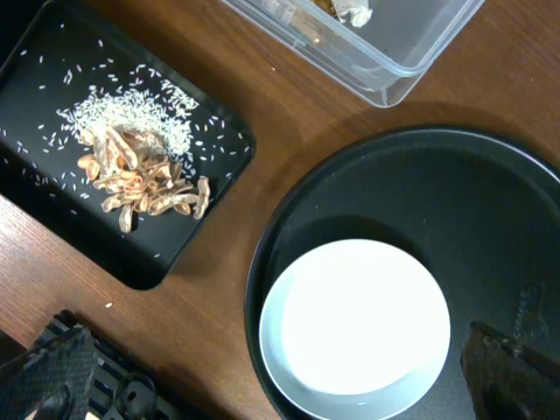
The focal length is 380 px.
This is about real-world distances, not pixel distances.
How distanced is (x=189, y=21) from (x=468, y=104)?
0.950 feet

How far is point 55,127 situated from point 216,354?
0.931ft

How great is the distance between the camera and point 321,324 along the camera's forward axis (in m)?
0.389

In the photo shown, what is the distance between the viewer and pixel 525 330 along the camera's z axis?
0.384 meters

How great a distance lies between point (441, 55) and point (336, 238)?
0.210 m

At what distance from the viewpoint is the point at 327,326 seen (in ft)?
1.275

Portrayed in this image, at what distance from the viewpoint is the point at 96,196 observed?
0.385 meters

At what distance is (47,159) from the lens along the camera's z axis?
1.260 feet

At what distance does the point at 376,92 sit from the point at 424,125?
56 mm

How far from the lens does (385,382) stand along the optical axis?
0.392 meters

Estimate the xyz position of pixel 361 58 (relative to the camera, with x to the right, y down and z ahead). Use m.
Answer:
(0.076, -0.142, 0.355)

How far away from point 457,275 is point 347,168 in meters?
0.158

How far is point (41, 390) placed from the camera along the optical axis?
7.5cm

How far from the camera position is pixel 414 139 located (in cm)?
36.7

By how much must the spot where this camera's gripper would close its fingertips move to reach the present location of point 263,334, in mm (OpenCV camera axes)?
(-16, 88, 276)

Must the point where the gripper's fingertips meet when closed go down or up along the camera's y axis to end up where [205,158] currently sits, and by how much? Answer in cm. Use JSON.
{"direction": "up", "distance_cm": 8.6}

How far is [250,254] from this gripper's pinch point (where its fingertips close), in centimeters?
29.6

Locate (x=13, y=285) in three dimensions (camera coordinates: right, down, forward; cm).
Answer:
(-28.0, 7.9, 39.6)

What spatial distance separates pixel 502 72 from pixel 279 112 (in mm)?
226

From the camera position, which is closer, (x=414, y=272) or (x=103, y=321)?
(x=414, y=272)

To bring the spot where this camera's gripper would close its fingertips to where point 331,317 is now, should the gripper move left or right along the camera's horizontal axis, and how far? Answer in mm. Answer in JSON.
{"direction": "right", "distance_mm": 54}

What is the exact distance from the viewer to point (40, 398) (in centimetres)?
7.4

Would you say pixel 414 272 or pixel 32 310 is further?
pixel 32 310

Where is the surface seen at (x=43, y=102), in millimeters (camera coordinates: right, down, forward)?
(-237, -109, 380)
